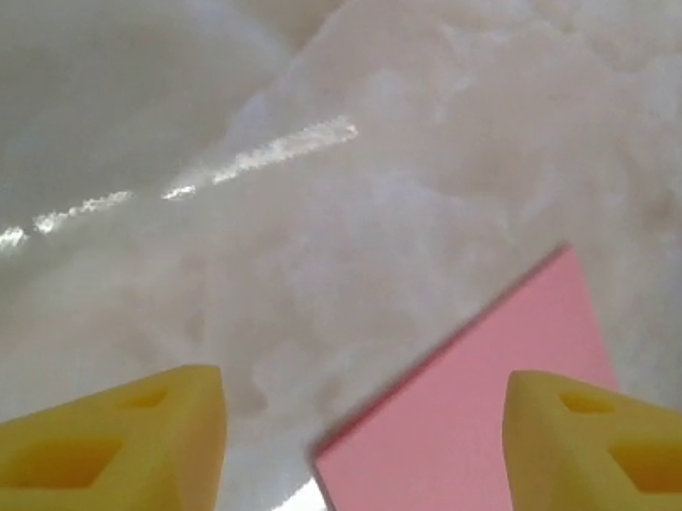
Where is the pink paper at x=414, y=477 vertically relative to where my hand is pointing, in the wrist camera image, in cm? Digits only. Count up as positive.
-6.6
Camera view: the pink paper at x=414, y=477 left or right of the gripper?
right
